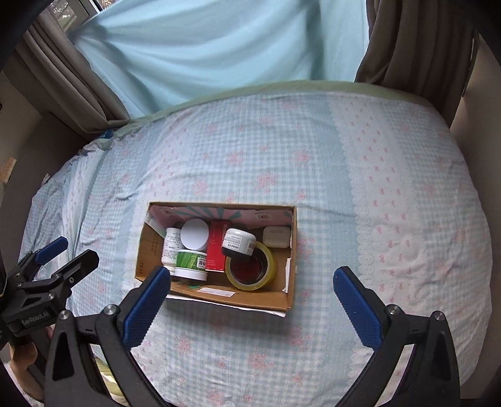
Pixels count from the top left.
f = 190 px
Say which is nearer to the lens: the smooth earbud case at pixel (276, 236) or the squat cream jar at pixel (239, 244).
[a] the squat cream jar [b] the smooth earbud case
a
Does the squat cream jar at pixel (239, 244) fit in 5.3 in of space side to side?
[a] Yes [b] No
a
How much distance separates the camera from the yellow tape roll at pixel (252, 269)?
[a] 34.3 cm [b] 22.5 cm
a
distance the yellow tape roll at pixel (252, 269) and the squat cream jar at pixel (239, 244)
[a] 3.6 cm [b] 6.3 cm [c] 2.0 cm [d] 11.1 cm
b
